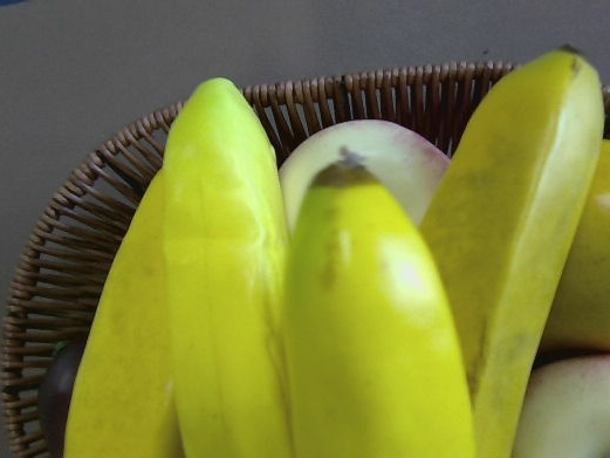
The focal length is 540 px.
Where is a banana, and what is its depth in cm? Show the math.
Location: (383, 432)
Edge pixels: (289, 370), (459, 353)
Size in the image = √((459 − 289)² + (370 − 353)²) = 171 px
Real size ≈ 3.5 cm
Distance from the camera = focal length × real size ÷ size in the image = 540 × 3.5 ÷ 171 = 11.1 cm
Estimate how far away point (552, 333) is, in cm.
18.3
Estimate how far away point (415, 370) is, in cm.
10.6
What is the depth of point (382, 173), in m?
0.18
